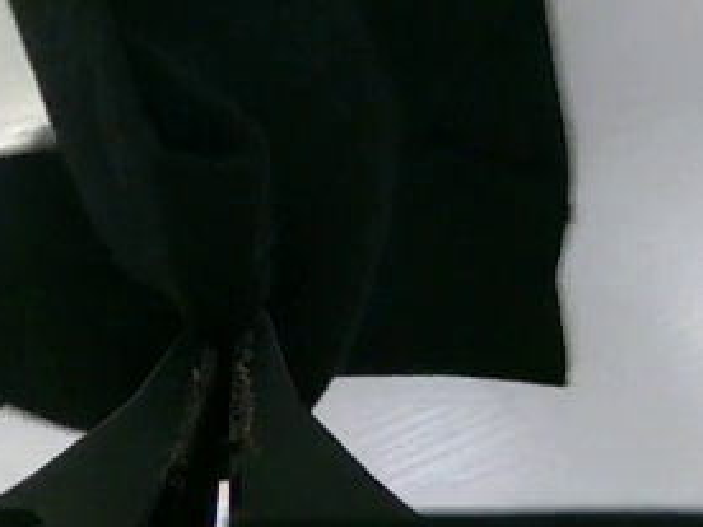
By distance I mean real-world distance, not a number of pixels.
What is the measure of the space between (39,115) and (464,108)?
0.536ft

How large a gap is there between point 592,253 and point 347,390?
0.367 feet

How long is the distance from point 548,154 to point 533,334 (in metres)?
0.073

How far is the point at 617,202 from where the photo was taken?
0.402m

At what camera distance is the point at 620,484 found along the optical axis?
1.413 feet

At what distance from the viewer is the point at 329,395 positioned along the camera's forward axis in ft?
1.351

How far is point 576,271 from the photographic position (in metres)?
0.407

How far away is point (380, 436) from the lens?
0.418 meters

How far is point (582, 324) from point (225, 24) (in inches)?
7.29

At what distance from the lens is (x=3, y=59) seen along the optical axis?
372 millimetres

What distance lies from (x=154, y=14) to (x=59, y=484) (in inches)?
12.12

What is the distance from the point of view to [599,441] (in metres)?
0.425

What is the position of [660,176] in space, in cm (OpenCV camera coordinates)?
(12.0, -3.4, 40.0)

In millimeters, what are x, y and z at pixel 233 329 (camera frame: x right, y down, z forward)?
(-16, 9, 135)

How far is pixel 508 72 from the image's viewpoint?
0.381 metres

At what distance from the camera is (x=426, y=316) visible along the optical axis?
15.61 inches

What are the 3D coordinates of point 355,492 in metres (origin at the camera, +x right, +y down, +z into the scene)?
(0.000, 0.019, 0.083)

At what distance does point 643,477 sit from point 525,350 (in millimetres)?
77
